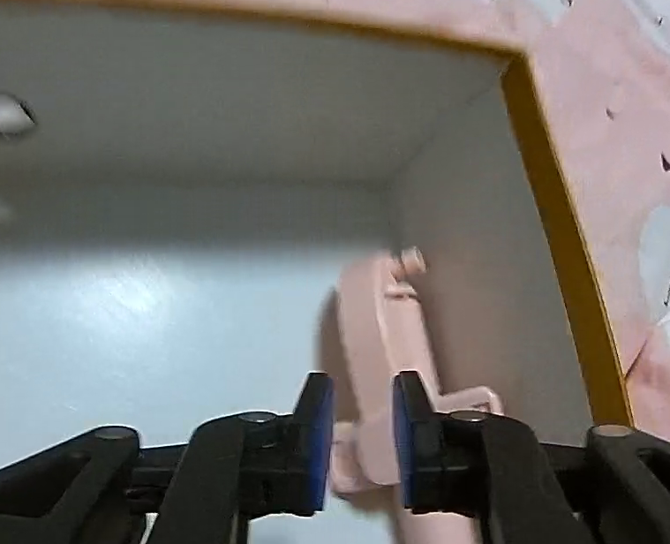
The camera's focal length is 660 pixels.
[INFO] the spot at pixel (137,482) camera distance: 92 millimeters
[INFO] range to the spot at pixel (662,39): 678 millimeters
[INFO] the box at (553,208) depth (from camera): 220 millimeters
